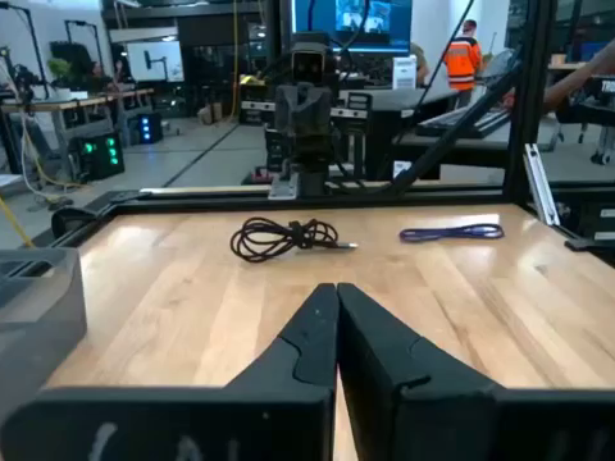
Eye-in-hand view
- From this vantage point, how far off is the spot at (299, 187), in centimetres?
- I'd say 77.5 cm.
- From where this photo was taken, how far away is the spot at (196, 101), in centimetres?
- Looks like 619.9 cm.
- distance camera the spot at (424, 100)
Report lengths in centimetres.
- I'd estimate 117.6 cm.
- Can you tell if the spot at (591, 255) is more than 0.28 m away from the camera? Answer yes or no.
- yes
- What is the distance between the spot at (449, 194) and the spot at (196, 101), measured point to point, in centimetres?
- It's about 605.6 cm.
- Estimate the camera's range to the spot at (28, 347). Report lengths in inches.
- About 12.2 in from the camera.
